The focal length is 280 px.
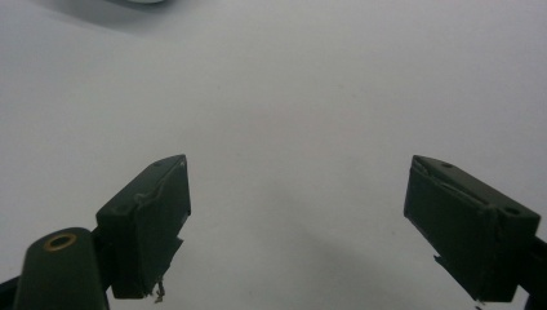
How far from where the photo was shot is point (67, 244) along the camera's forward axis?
0.199 ft

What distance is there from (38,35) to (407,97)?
28.3 centimetres

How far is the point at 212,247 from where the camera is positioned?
13.4 centimetres

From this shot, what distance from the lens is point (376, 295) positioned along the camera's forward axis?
0.125m

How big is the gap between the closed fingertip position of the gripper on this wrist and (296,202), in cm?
4.0

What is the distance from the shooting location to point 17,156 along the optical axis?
6.14 inches

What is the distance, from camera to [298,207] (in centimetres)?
14.7

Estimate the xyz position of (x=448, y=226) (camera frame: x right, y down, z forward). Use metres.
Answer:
(0.047, 0.019, 0.075)

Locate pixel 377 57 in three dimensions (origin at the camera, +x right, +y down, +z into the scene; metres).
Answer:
(0.083, -0.077, 0.221)

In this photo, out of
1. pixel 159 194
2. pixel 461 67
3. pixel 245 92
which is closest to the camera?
pixel 159 194

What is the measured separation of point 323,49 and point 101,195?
18.3 centimetres

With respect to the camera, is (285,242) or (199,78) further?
(199,78)

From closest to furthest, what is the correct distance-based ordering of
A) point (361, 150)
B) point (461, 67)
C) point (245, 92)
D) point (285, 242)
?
point (285, 242)
point (361, 150)
point (245, 92)
point (461, 67)

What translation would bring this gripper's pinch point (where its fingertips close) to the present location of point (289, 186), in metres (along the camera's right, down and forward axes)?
(0.000, 0.011, 0.041)

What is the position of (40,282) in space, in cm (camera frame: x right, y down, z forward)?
(-4.3, 2.3, 5.1)

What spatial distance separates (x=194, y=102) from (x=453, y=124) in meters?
0.172

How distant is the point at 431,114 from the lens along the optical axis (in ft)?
0.624

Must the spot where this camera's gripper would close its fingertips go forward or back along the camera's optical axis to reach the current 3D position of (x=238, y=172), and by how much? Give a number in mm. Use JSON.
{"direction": "forward", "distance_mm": 44}

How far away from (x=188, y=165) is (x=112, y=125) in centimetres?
5.7

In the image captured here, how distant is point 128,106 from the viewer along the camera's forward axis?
17.9cm

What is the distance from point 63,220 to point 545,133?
292 millimetres

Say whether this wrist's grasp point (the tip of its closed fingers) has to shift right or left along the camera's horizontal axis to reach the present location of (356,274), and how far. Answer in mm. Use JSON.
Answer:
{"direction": "right", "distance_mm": 30}

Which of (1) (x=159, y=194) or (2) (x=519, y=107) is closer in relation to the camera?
(1) (x=159, y=194)

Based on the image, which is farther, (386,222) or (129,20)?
(129,20)

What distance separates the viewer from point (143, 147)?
0.162m

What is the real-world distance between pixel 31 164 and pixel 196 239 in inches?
4.10

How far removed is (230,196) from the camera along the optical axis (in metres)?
0.148
